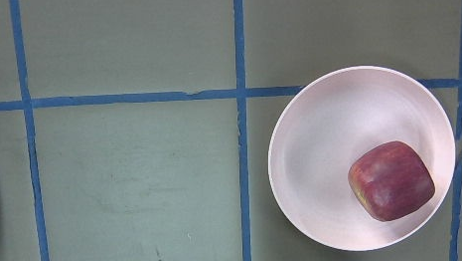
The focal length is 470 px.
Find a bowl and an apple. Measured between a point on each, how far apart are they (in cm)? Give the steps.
Bowl: pixel (356, 109), depth ~ 49.3 cm
Apple: pixel (391, 181), depth ~ 43.6 cm
Offset in the image plane ~ 7.9 cm
Depth offset = 49.3 - 43.6 = 5.7 cm
Straight-line distance = sqrt(offset in the image plane**2 + depth offset**2) = sqrt(7.9**2 + 5.7**2) = 9.7 cm
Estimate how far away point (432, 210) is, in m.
0.489
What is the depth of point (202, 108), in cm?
50.2
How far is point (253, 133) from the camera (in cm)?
50.6
